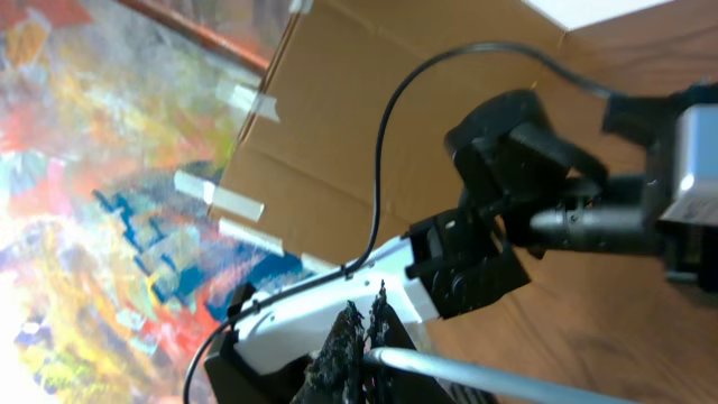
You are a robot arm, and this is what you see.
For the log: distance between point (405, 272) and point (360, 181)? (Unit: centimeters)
66.3 centimeters
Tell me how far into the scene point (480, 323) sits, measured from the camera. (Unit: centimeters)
71.0 centimeters
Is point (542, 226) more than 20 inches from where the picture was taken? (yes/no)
no
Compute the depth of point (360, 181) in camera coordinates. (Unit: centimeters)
93.3 centimeters
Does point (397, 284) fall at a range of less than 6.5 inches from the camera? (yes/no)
no
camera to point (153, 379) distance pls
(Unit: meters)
1.037 meters
